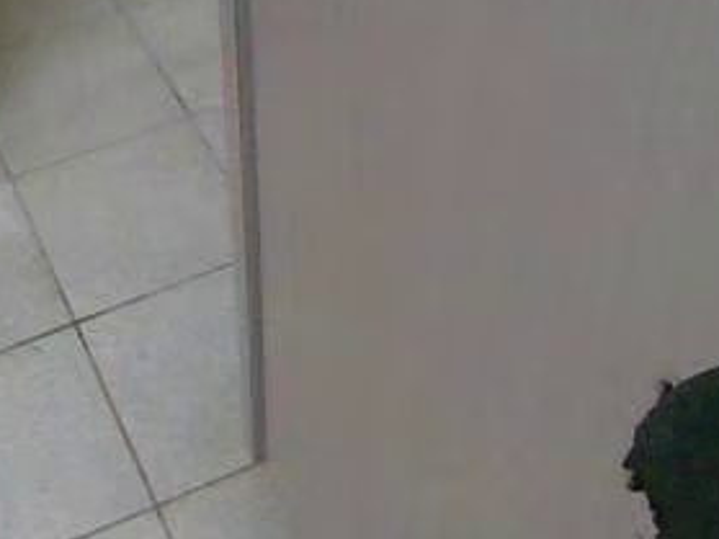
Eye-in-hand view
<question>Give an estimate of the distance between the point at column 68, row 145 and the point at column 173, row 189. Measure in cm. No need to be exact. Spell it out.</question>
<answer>Twelve centimetres.</answer>
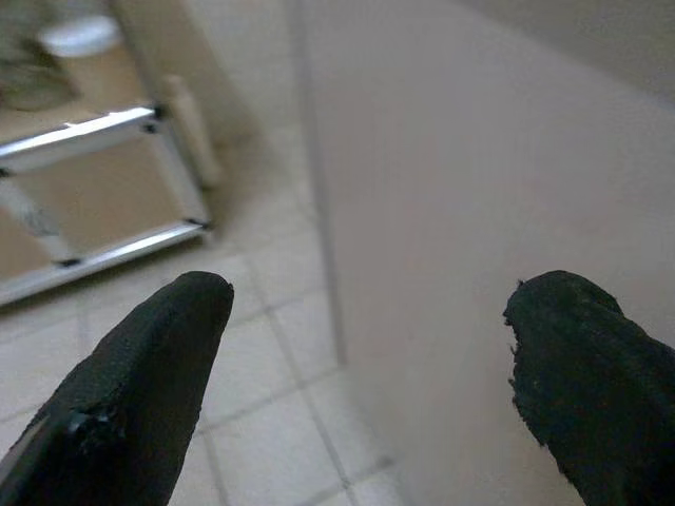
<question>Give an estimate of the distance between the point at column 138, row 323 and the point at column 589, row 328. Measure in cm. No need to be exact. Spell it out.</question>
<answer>Eight centimetres.</answer>
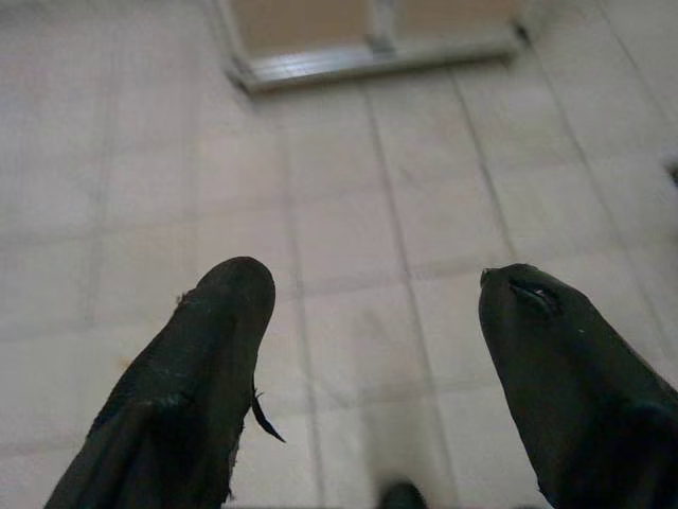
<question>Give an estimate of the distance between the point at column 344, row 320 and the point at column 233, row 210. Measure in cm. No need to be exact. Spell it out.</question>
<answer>Thirty-one centimetres.</answer>
